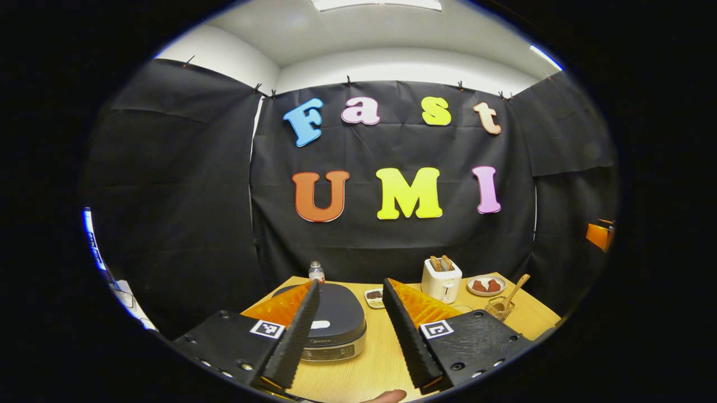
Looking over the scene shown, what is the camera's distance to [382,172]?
2.890 ft

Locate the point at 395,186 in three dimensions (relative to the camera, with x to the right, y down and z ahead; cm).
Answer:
(19.1, -9.9, 87.3)

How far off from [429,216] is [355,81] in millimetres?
1061

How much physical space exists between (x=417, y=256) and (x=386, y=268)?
0.17 m

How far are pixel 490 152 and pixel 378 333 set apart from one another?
3.489 ft

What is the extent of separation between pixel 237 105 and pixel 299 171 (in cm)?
64.7

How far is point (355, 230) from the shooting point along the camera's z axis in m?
0.88

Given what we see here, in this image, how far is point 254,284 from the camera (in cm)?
87.8

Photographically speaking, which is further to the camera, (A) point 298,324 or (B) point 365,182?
(B) point 365,182

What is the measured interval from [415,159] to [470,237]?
0.54 m

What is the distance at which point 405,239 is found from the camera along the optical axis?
0.85 metres

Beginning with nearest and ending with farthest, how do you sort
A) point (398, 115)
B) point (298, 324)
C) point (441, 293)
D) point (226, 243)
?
point (298, 324)
point (441, 293)
point (226, 243)
point (398, 115)

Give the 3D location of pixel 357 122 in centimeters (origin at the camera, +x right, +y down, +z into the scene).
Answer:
(0.5, -51.2, 89.9)

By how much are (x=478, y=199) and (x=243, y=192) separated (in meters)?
1.27

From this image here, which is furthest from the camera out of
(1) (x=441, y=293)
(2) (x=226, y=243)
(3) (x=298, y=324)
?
(2) (x=226, y=243)

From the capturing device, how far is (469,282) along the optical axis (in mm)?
598

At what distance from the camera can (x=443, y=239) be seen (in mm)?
805

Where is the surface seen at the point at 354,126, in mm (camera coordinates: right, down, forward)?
(-11, -483, 900)

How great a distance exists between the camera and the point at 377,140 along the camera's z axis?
0.89 metres

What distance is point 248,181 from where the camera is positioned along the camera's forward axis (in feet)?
2.96

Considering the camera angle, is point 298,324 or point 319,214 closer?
point 298,324

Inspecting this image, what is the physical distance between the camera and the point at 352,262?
874mm
